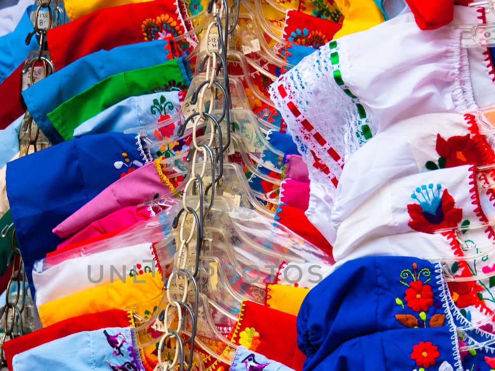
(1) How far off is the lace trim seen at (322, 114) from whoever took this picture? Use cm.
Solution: The depth is 116.6cm.
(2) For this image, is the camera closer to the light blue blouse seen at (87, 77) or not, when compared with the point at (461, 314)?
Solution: no
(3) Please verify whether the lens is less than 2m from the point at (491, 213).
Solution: yes
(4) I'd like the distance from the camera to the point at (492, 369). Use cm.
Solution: Approximately 105.6cm.
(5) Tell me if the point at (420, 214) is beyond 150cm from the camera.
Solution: no
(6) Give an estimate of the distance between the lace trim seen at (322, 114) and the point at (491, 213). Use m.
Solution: Around 0.189m.
